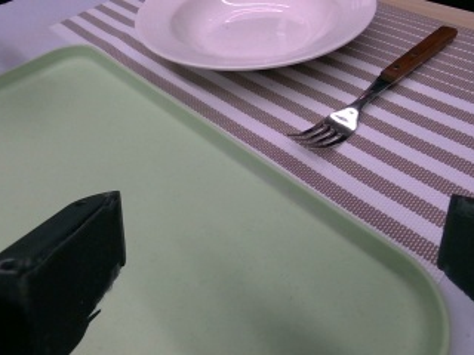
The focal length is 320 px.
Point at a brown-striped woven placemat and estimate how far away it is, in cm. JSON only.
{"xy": [434, 145], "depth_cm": 21.2}
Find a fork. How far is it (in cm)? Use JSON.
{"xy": [331, 132], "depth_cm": 22.5}
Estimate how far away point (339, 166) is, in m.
0.207
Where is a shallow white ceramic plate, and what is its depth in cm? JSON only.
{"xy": [221, 34], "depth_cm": 31.1}
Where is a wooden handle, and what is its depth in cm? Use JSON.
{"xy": [439, 39], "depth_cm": 27.1}
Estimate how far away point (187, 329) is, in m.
0.151
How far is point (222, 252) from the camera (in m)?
0.174
